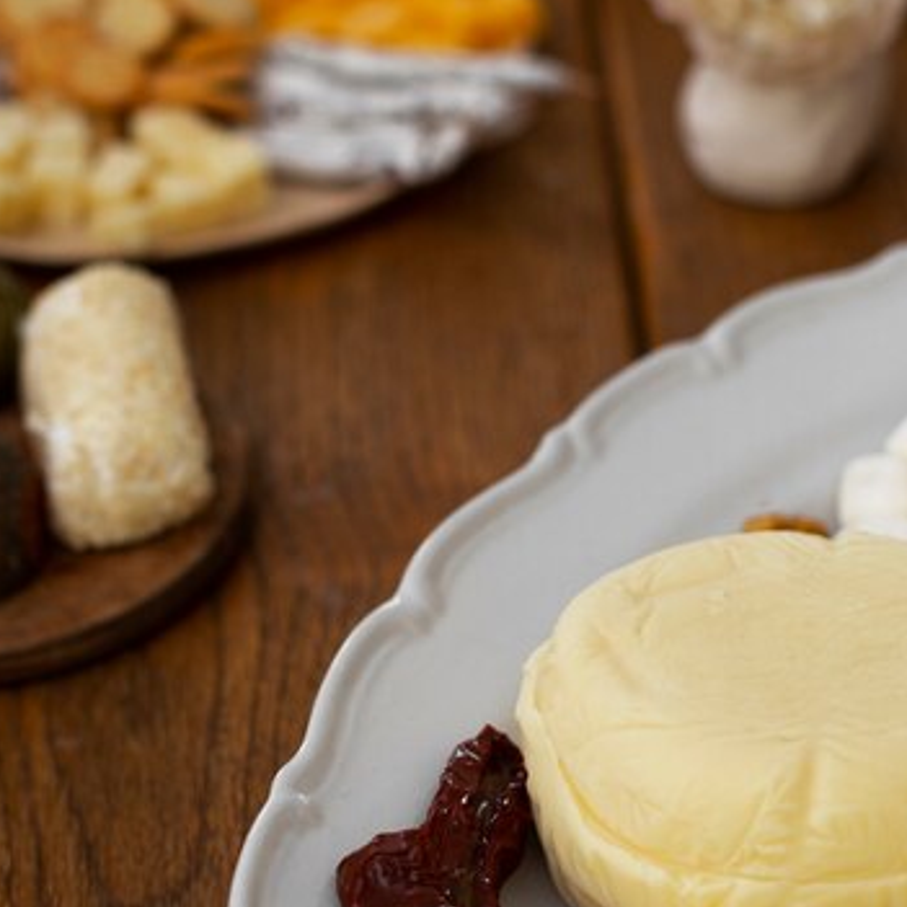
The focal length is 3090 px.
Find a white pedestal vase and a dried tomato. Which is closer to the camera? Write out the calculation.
White pedestal vase: at (781, 130), depth ≈ 80.5 cm
Dried tomato: at (453, 903), depth ≈ 55.1 cm
Comparison: 55.1 < 80.5
Answer: dried tomato
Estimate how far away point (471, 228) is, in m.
0.831
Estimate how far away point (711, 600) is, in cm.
57.2
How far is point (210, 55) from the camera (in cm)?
84.4
